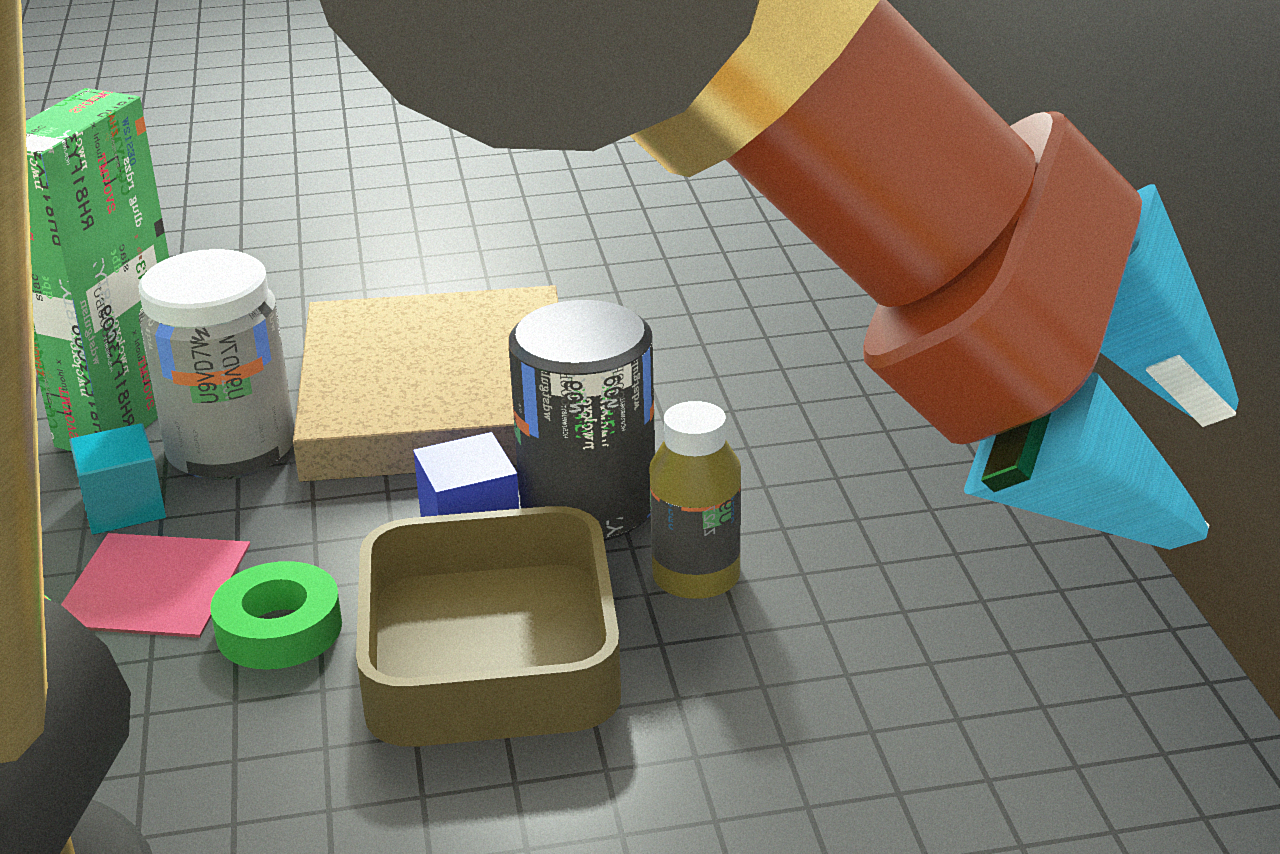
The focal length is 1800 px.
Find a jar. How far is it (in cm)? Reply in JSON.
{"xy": [216, 364], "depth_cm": 96.6}
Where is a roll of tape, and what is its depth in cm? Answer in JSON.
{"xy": [280, 633], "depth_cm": 86.2}
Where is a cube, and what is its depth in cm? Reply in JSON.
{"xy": [117, 478], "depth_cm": 95.7}
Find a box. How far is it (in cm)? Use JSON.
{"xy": [405, 378], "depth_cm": 104.7}
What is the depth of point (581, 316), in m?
0.934
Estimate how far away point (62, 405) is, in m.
1.023
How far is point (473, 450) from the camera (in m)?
0.950
